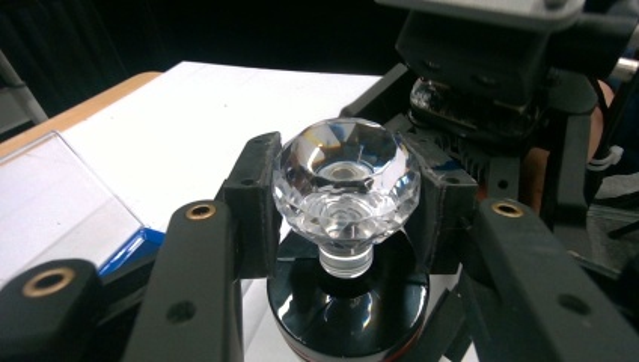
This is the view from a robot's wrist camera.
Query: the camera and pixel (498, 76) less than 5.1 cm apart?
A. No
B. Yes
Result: A
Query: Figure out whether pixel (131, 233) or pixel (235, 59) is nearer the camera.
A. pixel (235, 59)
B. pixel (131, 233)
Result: B
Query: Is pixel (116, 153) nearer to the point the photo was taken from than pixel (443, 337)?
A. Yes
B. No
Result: B
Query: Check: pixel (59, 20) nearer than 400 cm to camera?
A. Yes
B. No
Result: A
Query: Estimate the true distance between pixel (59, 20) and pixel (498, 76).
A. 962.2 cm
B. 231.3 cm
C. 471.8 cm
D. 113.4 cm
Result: B
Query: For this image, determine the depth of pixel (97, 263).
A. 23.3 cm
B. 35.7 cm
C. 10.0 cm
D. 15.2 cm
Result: A
